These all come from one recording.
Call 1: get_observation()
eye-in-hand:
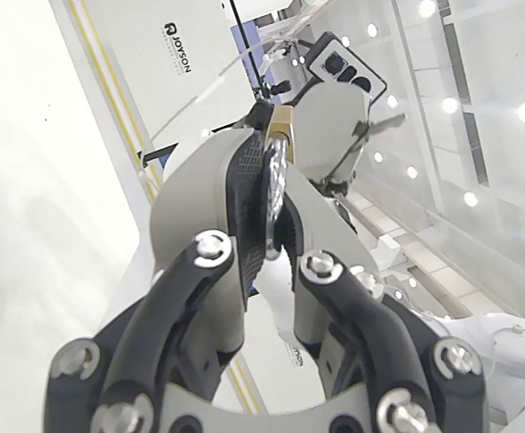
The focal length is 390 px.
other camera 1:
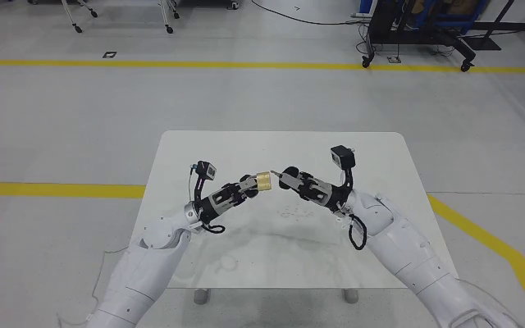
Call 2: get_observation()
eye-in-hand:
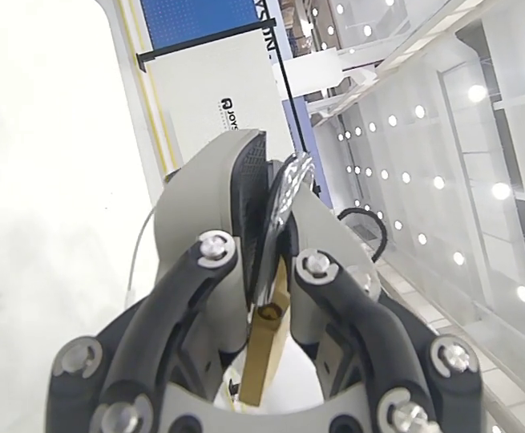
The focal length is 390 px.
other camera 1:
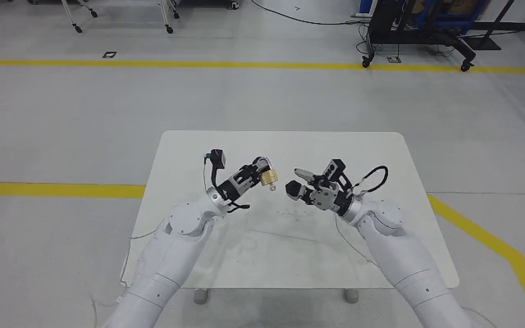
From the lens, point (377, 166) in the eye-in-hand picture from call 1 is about 754 cm away.
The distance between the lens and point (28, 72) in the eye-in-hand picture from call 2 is 38 cm.
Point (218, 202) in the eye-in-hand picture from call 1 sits 11 cm from the camera.
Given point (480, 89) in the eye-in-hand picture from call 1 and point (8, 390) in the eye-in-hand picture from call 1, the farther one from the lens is point (480, 89) in the eye-in-hand picture from call 1.
